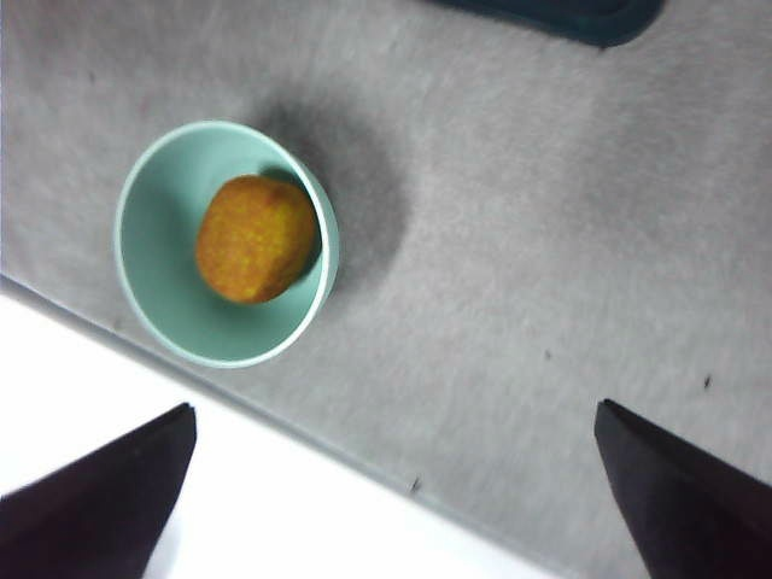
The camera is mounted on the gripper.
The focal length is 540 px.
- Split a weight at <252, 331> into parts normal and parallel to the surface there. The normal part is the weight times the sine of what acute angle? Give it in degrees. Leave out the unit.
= 24
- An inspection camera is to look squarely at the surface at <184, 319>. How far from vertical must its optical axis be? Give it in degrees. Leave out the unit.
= 66
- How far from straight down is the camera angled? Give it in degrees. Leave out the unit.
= 19
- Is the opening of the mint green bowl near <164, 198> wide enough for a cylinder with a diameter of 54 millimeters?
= Yes
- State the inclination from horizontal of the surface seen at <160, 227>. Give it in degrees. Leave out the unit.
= 68
